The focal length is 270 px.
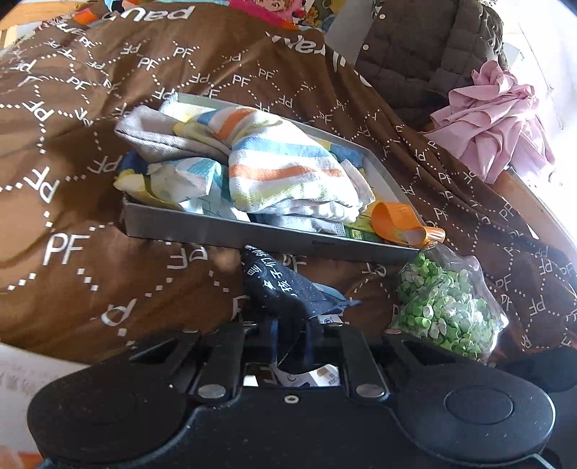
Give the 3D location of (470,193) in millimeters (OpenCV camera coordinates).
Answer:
(355, -110, 445)

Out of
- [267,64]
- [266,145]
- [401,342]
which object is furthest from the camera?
[267,64]

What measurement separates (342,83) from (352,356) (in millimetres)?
612

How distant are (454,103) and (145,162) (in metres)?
0.712

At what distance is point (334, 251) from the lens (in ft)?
0.843

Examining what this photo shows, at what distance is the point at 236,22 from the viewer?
438mm

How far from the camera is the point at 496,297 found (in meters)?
0.302

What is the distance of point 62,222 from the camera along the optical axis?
0.491 feet

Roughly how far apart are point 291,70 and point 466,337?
563mm

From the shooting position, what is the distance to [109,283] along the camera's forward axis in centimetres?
14.4

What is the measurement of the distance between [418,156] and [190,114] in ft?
1.412

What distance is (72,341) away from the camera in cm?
10.3

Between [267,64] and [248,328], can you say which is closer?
[248,328]

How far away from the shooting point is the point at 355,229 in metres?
0.324

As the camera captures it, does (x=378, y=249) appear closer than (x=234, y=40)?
Yes

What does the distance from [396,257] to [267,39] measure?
1.752 feet

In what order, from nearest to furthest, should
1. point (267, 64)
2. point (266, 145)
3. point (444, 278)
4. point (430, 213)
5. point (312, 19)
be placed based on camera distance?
1. point (266, 145)
2. point (444, 278)
3. point (430, 213)
4. point (267, 64)
5. point (312, 19)

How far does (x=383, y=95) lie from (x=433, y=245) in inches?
24.87

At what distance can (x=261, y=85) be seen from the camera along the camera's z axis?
1.457ft

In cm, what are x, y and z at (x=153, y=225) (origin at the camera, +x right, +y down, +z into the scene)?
(-10.4, -1.7, 18.3)

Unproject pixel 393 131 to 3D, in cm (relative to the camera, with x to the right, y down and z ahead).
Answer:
(21.7, -25.2, 51.0)

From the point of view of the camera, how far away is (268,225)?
212 millimetres

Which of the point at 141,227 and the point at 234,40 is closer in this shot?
the point at 141,227
